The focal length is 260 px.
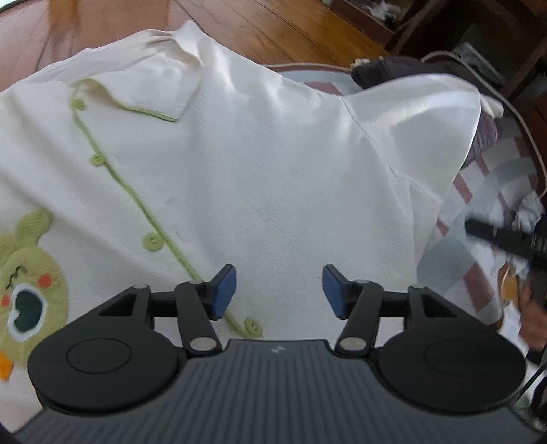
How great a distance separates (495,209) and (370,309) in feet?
1.887

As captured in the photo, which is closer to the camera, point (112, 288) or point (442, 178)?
point (112, 288)

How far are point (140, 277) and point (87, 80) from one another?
271mm

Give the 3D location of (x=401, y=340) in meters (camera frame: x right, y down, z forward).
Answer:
(0.035, 0.033, 0.061)

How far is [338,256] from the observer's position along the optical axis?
0.716 ft

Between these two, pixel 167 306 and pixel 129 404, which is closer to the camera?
pixel 129 404

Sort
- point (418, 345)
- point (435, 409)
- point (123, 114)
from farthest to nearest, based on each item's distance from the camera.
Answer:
point (123, 114) → point (418, 345) → point (435, 409)

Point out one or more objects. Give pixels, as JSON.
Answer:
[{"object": "cream shirt", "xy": [256, 164]}]

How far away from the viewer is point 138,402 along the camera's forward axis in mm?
38

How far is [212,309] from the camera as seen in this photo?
101mm

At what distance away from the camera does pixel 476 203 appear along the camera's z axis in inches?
15.43

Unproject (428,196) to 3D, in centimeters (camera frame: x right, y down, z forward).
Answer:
(19.0, -3.4, 28.6)

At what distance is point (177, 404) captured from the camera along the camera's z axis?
40mm

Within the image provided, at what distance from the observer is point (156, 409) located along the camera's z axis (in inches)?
1.48

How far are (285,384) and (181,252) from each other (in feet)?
0.503

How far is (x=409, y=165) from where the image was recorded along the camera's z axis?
0.298 m

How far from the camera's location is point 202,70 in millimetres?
287

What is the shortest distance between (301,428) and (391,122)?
1.152ft
